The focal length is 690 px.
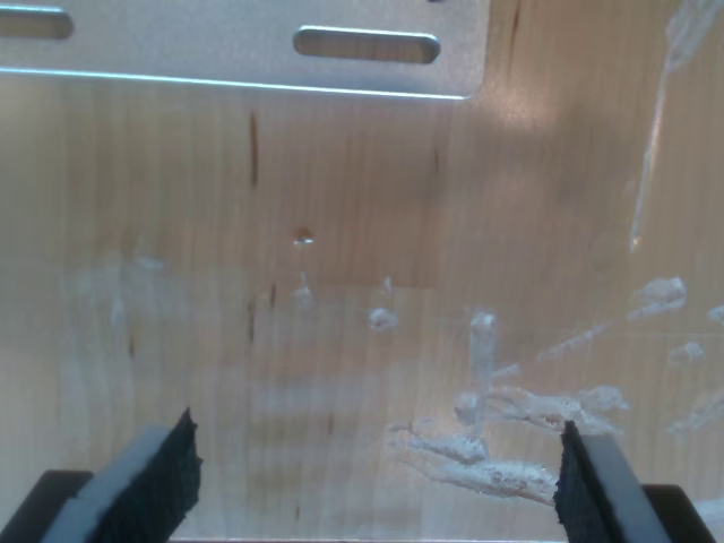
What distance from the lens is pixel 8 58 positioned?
0.475ft

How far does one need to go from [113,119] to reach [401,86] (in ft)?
0.210

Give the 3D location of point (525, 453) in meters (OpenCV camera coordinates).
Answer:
(0.040, 0.047, 0.177)

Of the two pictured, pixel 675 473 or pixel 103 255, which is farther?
pixel 675 473

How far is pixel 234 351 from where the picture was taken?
0.166m

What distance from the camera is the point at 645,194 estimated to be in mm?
167

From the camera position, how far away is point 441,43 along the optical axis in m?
0.151

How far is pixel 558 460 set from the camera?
178 millimetres

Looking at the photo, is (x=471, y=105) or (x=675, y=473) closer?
(x=471, y=105)

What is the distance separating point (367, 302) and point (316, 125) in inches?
1.71

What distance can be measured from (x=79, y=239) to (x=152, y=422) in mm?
47

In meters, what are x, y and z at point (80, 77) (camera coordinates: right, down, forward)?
(-0.063, -0.042, 0.151)

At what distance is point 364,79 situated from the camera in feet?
0.497

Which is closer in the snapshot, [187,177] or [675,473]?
[187,177]

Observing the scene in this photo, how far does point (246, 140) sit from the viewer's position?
0.157 m

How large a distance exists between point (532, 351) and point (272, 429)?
6.7 centimetres

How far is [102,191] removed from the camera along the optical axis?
15.7 cm

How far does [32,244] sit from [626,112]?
140mm

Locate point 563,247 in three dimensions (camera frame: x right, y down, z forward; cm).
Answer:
(4.7, -0.5, 16.7)

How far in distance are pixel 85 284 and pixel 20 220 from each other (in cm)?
2.0

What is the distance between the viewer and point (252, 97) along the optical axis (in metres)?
0.155
